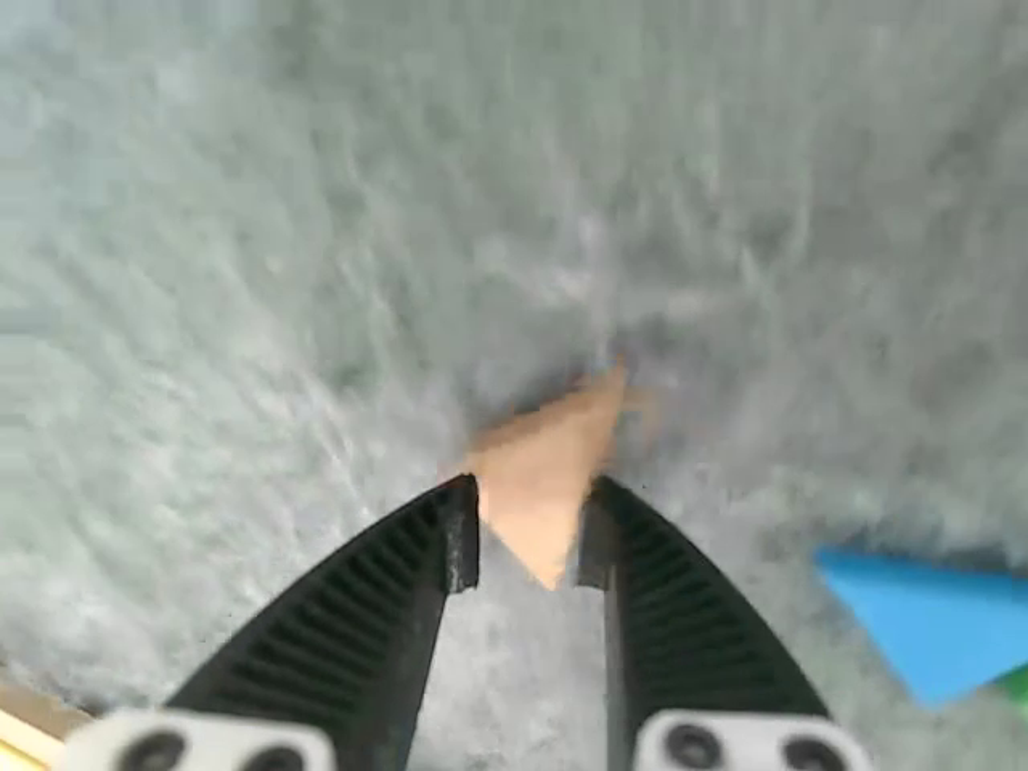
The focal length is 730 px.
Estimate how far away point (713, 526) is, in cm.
13.2
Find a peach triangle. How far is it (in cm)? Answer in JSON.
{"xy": [548, 456], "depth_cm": 12.9}
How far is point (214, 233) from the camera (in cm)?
12.7
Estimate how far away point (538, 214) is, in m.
0.117
